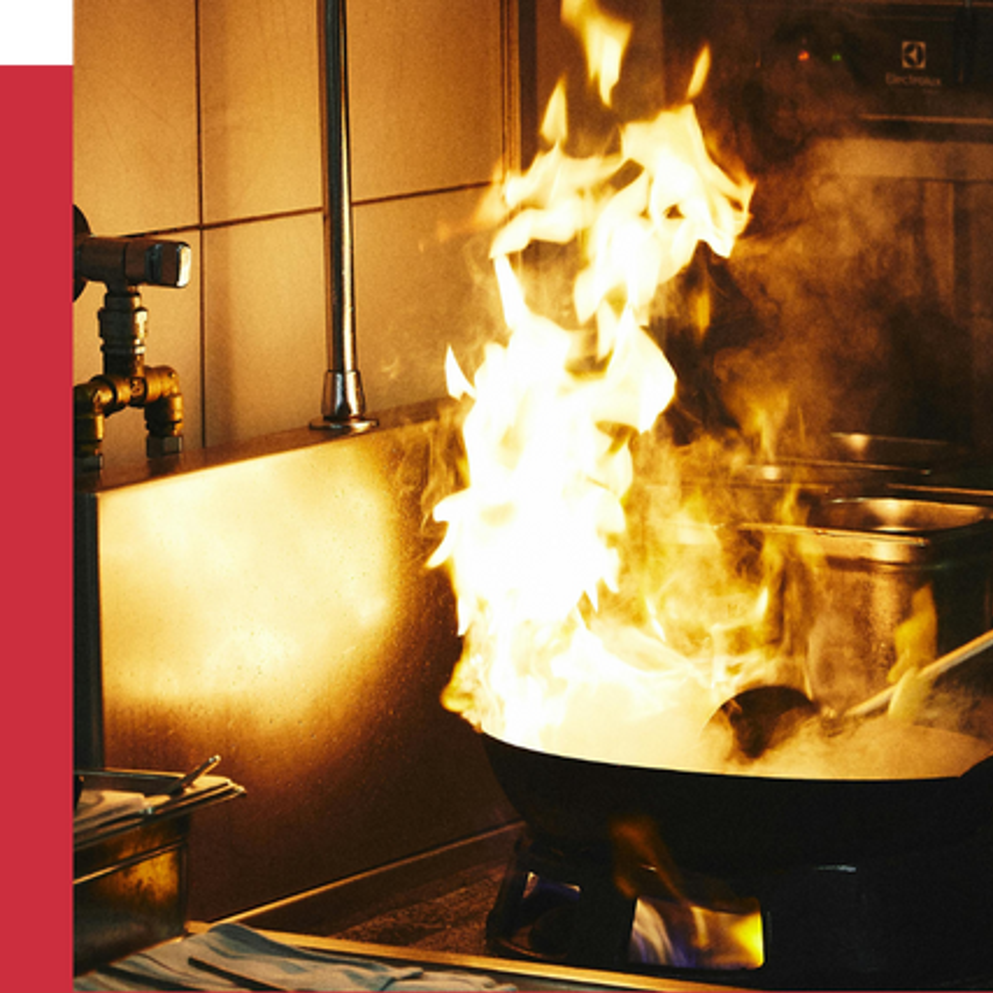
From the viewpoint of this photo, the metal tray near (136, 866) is 2.00 m away.
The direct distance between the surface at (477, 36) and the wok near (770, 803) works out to 0.81 m.
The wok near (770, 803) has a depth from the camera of 2.00 m.
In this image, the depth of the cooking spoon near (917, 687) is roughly 2.24 m.
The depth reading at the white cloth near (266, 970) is 1.97 m.
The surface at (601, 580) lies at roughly 2.47 m from the camera.
